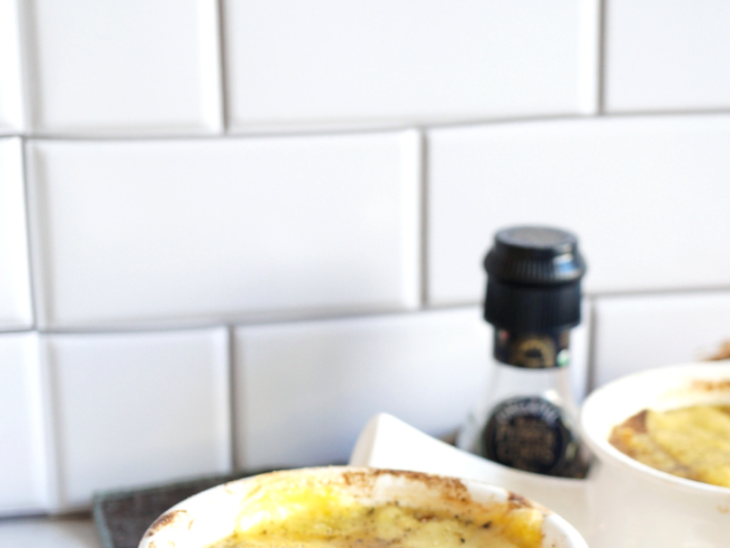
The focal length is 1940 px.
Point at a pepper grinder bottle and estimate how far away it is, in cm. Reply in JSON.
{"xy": [530, 354], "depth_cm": 69.4}
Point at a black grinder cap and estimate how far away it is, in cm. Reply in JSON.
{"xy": [533, 280], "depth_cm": 66.9}
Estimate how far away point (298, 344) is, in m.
0.750
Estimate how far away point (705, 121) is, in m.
0.766
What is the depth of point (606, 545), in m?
0.611
